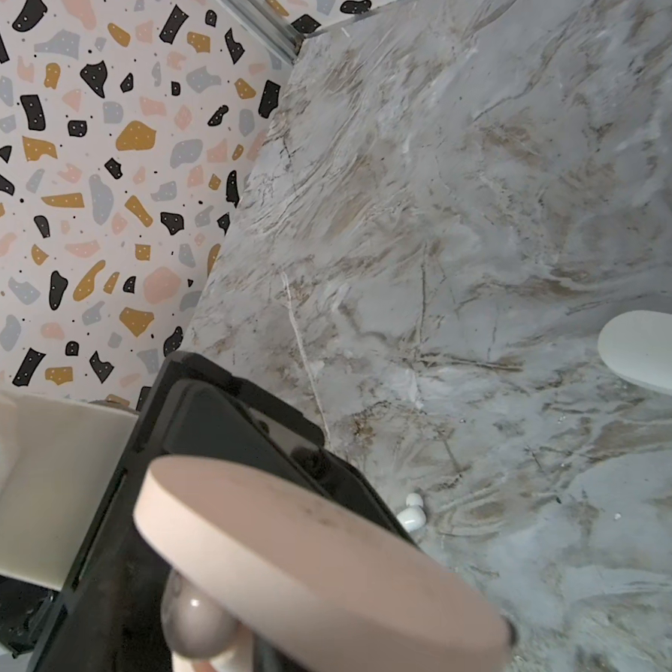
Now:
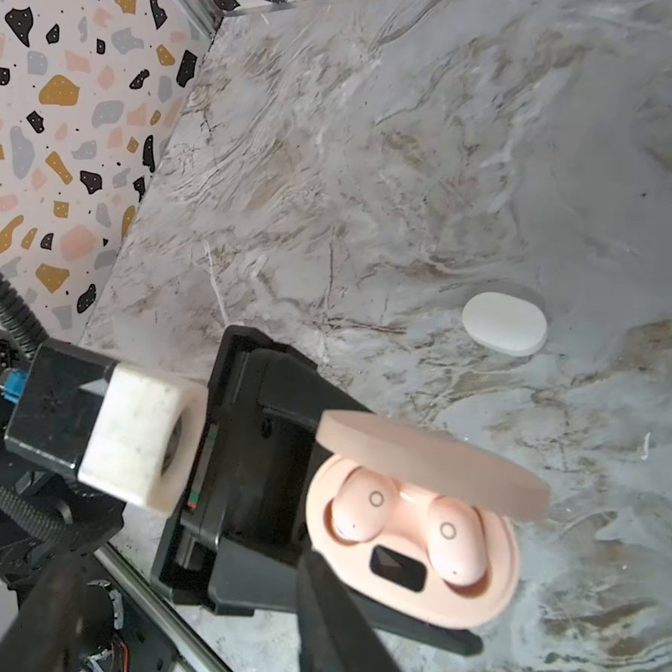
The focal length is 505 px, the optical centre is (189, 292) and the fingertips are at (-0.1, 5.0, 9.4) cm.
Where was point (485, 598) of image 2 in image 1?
out of view
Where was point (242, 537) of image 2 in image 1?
[129, 642]
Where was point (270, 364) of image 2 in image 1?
[186, 398]
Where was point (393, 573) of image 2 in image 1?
out of view
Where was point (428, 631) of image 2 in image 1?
out of view
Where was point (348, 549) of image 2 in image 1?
out of view
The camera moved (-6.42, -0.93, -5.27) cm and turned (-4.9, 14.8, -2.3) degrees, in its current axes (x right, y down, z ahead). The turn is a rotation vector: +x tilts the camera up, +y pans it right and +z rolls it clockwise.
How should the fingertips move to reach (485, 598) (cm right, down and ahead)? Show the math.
Match in image 1: out of view, so can't triangulate
Depth ≈ 12.4 cm
Right of the camera ≈ 7.3 cm
Down from the camera ≈ 7.1 cm
Offset = (right, down, depth) - fingertips = (7.3, 7.1, 12.4) - (-0.1, 5.0, 9.4) = (7.4, 2.1, 3.0) cm
Is that point where the fingertips would close? no
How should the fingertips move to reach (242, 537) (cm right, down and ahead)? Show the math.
Match in image 1: (129, 642)
Lens distortion: small
Without the rotation = (129, 642) rotated by (4.9, -14.8, 2.3) degrees = (-17, 597)
Parallax in x = -17 - 242 = -259 px
Pixels from centre = -17 - 189 = -206 px
Depth = (focal length * move right - pixels from centre * move ahead) / parallax = (505 * (-6.42) - (-206) * (-5.27)) / (-259) = (-3242.1 - 1085.62) / (-259) = -4327.72 / (-259) = 16.7 cm
Right of the camera ≈ 1.8 cm
Down from the camera ≈ 7.6 cm
Offset = (right, down, depth) - fingertips = (1.8, 7.6, 16.7) - (-0.1, 5.0, 9.4) = (1.9, 2.6, 7.3) cm
Is that point where the fingertips would close? no
